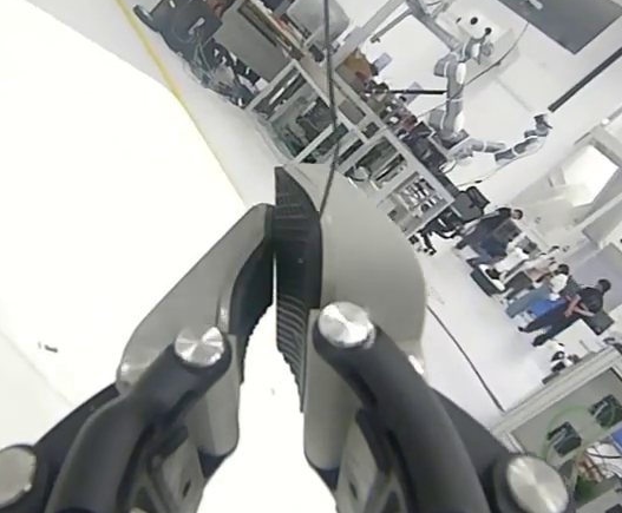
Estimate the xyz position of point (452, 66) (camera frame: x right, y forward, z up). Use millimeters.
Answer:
(979, 3645, 1356)

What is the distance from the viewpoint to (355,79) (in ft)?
13.686

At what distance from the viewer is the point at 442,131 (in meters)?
3.974

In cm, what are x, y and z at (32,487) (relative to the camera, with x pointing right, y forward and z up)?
(-3.6, 6.9, -2.9)

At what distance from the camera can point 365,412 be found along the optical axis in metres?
0.081

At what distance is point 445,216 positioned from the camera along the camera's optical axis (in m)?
4.881

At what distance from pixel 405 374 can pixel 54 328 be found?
28.1 centimetres

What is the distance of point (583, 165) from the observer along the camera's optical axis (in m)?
5.588

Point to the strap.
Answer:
(328, 30)

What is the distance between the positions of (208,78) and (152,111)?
3407mm

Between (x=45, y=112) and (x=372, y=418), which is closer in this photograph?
(x=372, y=418)

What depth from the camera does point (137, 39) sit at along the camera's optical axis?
3160 millimetres

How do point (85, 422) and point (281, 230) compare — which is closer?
point (85, 422)

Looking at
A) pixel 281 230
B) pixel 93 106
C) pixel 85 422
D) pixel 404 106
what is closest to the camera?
pixel 85 422

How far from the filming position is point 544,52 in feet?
18.946

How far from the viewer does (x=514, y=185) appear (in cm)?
550.5

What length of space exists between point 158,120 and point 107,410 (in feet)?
2.060
